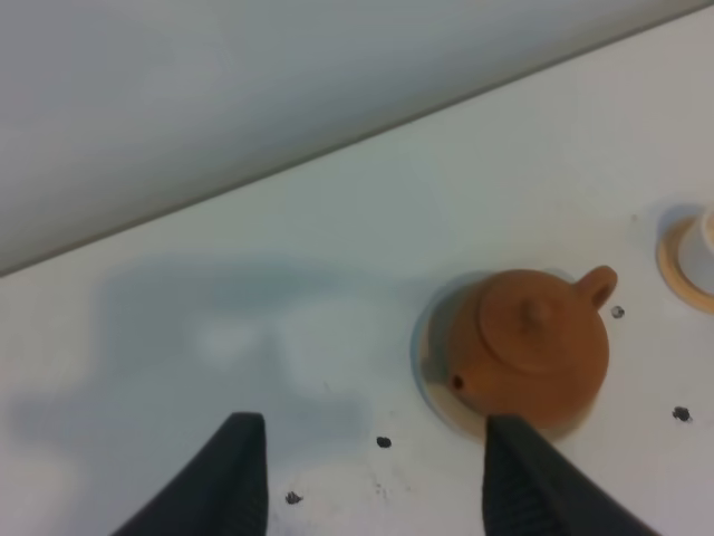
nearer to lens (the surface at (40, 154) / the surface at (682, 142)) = surface at (40, 154)
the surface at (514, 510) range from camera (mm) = 98
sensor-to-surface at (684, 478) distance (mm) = 385
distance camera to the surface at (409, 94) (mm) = 546
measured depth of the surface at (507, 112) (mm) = 510
